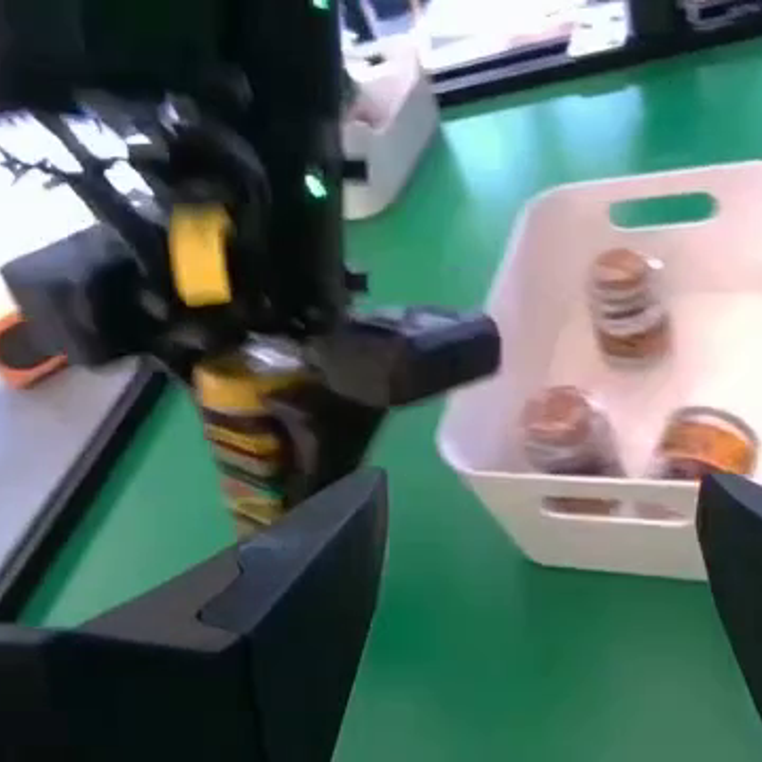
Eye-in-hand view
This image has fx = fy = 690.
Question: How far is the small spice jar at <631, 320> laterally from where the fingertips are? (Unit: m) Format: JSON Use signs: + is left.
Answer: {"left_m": -0.07}

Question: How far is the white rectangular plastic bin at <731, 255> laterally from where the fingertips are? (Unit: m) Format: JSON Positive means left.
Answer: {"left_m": -0.13}

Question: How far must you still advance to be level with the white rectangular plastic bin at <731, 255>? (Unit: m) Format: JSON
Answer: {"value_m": 0.28}

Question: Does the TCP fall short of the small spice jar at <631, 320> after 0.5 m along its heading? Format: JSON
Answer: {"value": false}

